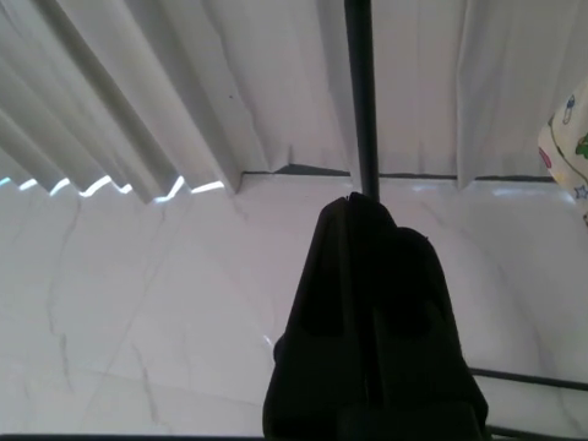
At what distance from the camera does pixel (7,275) appear? Use a full sentence. The camera sees pixel (7,275) at a depth of 1.67 meters.
Calculate the distance from pixel (516,284) to pixel (87,312). Use a full sentence. The distance separating pixel (516,284) and pixel (87,312) is roughly 1.48 meters.
So how far away from us is pixel (140,360) in this picture? Use a full sentence. The distance between the lens and pixel (140,360) is 1.34 meters.
What is the distance between pixel (7,275) and pixel (140,360), measured point to point? Use a full sentence. The straight-line distance between pixel (7,275) and pixel (140,360) is 0.78 meters.
Is it the case that pixel (346,167) is closer to the camera than pixel (516,284)? no
In the actual world, pixel (179,186) is how far from pixel (346,167)? Use a full sentence. Measured in 3D, the distance from pixel (179,186) to pixel (346,167) is 0.72 meters.
